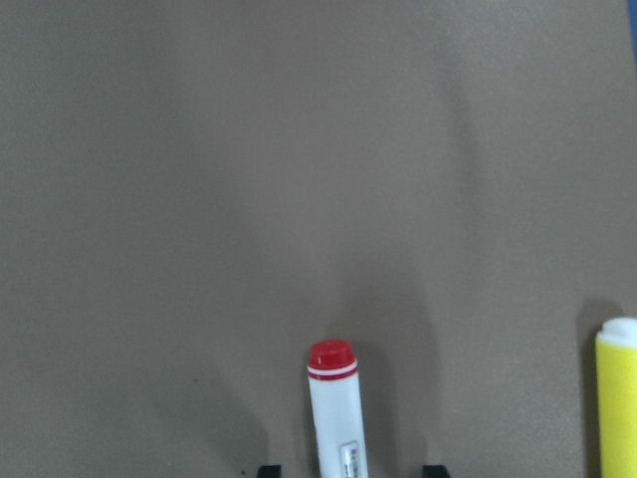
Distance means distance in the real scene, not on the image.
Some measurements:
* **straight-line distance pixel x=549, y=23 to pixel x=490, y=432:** 125 mm.
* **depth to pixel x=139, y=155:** 145 mm.
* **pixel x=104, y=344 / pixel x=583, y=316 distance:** 153 mm.
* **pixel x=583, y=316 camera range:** 141 mm.
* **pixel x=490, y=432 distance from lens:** 146 mm.
